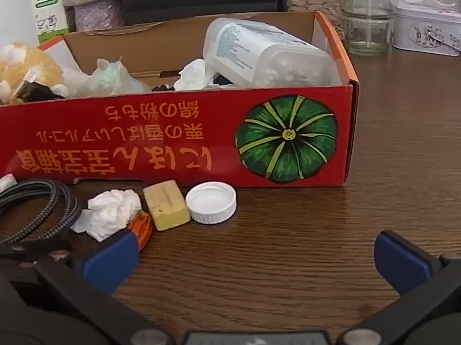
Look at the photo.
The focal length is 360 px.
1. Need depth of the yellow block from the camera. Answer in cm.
Estimated at 20.6 centimeters.
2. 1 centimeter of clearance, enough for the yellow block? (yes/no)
no
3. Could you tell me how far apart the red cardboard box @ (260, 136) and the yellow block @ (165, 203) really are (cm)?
Looks like 6.8 centimeters.
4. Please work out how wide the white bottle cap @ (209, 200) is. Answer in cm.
Looks like 3.0 centimeters.
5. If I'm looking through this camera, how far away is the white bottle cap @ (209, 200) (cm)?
Maybe 21.0 centimeters.
